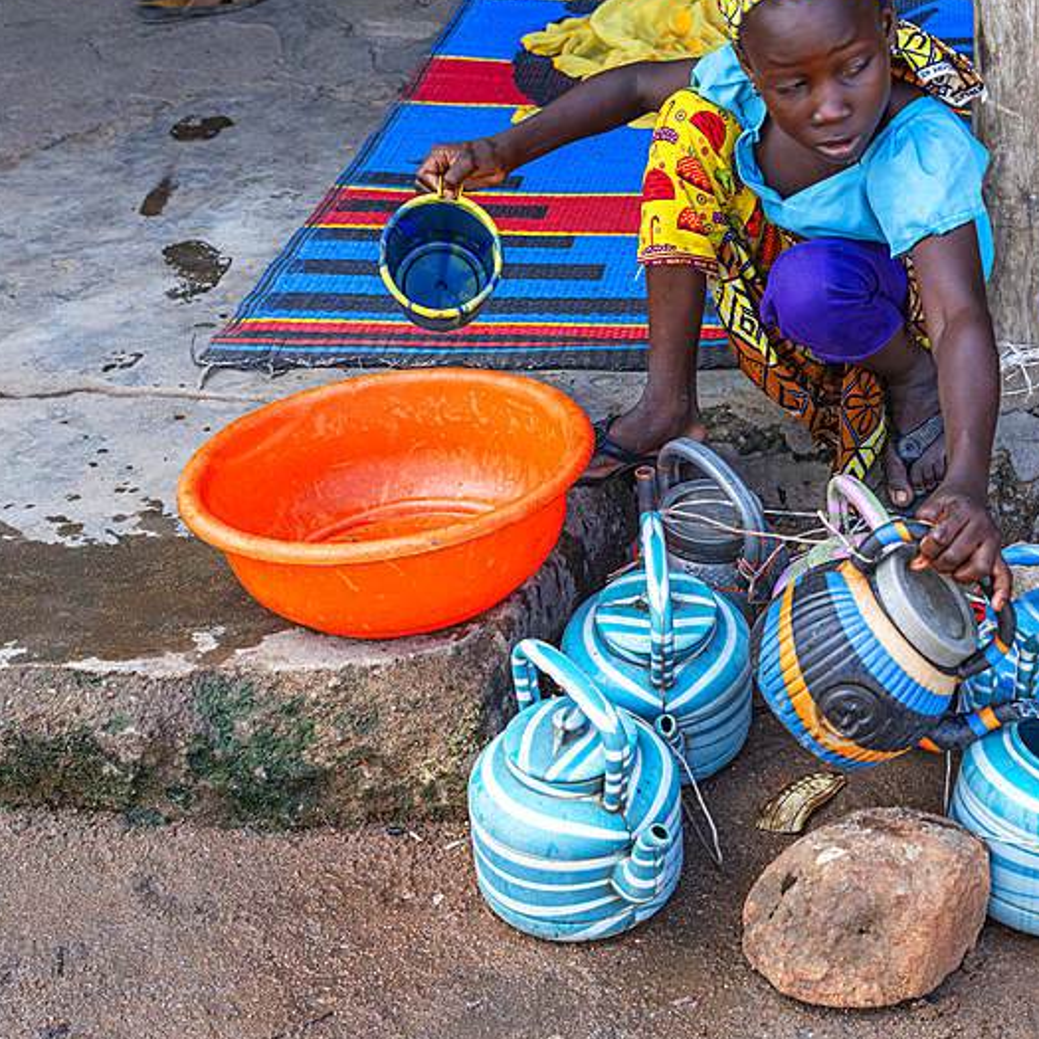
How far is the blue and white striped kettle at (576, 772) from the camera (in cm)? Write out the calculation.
Opposite edges: (547, 644), (547, 939)
Real size ≈ 33.1 cm
Size in the image = 939 - 644 = 295 px
Focal length ≈ 1370 px
Depth = focal length × real size / size in the image = 1370 × 33.1 / 295 = 153.7 cm
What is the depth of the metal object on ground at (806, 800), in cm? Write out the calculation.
Opposite edges: (757, 828), (844, 778)
Real size ≈ 13.4 cm
Size in the image = √((844 - 757)² + (828 - 778)²) = 100 px
Depth = focal length × real size / size in the image = 1370 × 13.4 / 100 = 183.6 cm
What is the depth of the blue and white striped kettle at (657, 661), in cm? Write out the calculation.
Opposite edges: (587, 600), (739, 750)
Real size ≈ 27.3 cm
Size in the image = √((739 - 587)² + (750 - 600)²) = 214 px
Depth = focal length × real size / size in the image = 1370 × 27.3 / 214 = 174.8 cm
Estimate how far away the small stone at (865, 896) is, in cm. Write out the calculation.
Opposite edges: (743, 905), (988, 903)
Real size ≈ 26.8 cm
Size in the image = √((988 - 743)² + (905 - 903)²) = 245 px
Depth = focal length × real size / size in the image = 1370 × 26.8 / 245 = 149.9 cm
